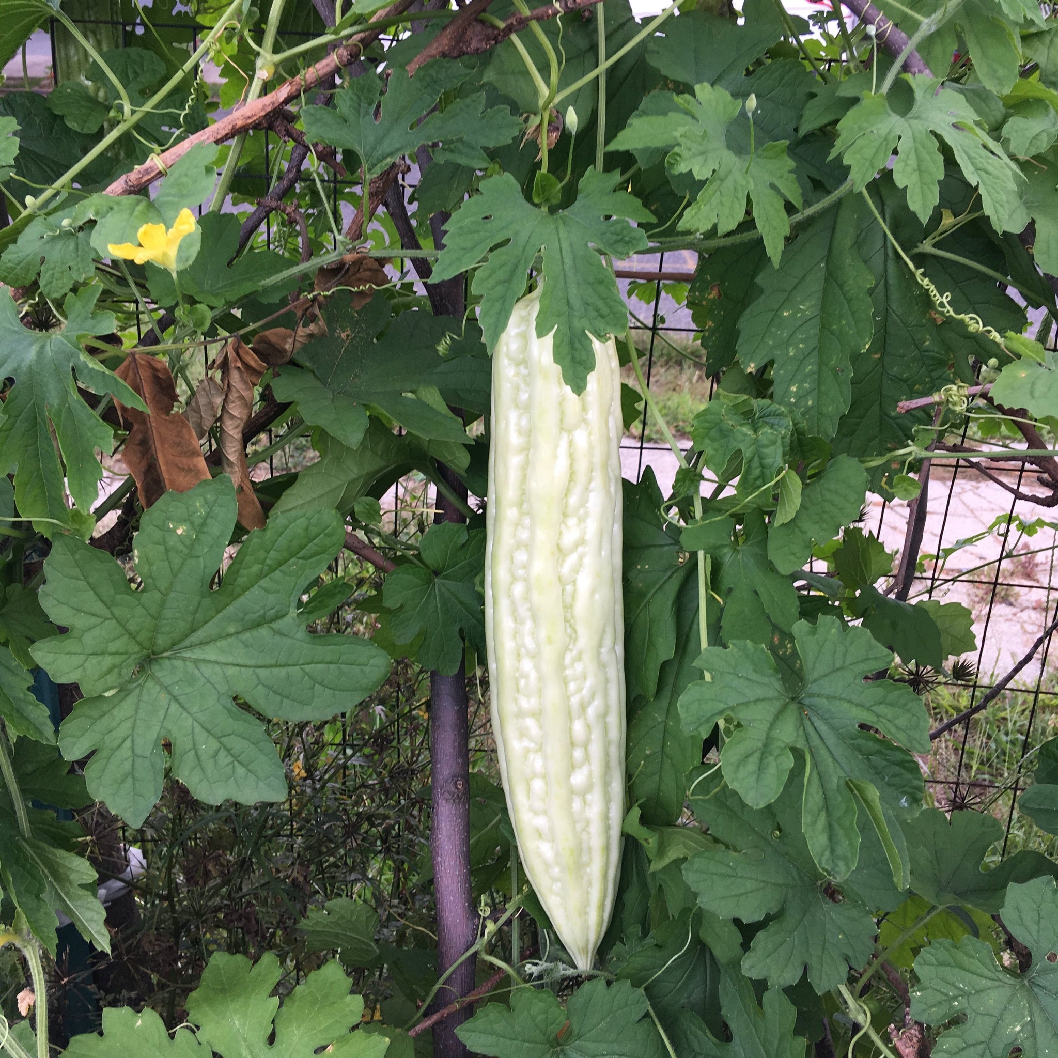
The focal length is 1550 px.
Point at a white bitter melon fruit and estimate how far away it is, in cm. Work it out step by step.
Position in the image: (559, 622)
Edges: (538, 289), (580, 966)
Apparent size = sqrt((580 - 538)**2 + (966 - 289)**2) = 678 px
Actual size ~ 29.9 cm
Depth = focal length * actual size / apparent size = 1550 * 29.9 / 678 = 68.4 cm
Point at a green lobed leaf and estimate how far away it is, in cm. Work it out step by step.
Position in the image: (195, 650)
Edges: (71, 758), (338, 519)
Apparent size = sqrt((338 - 71)**2 + (758 - 519)**2) = 358 px
Actual size ~ 14.9 cm
Depth = focal length * actual size / apparent size = 1550 * 14.9 / 358 = 64.5 cm
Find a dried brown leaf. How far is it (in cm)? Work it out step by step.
Position in the image: (234, 422)
Edges: (236, 338), (247, 528)
Apparent size = sqrt((247 - 236)**2 + (528 - 338)**2) = 190 px
Actual size ~ 8.5 cm
Depth = focal length * actual size / apparent size = 1550 * 8.5 / 190 = 69.3 cm
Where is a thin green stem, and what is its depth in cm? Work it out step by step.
Position in the image: (685, 467)
Edges: (631, 330), (707, 644)
Apparent size = sqrt((707 - 631)**2 + (644 - 330)**2) = 323 px
Actual size ~ 14.5 cm
Depth = focal length * actual size / apparent size = 1550 * 14.5 / 323 = 69.6 cm
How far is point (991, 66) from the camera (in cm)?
64.4
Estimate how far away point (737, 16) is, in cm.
71.4
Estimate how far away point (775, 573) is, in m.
0.700
